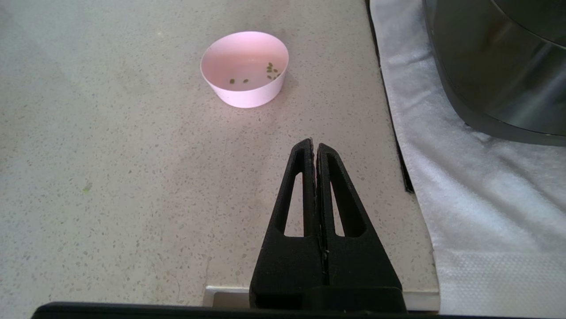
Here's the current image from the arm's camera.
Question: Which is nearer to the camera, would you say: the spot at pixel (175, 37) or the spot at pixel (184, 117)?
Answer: the spot at pixel (184, 117)

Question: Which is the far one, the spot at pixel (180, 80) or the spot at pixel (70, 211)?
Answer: the spot at pixel (180, 80)

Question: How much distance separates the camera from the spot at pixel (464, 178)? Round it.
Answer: 0.32 metres

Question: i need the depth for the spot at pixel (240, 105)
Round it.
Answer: 0.37 metres

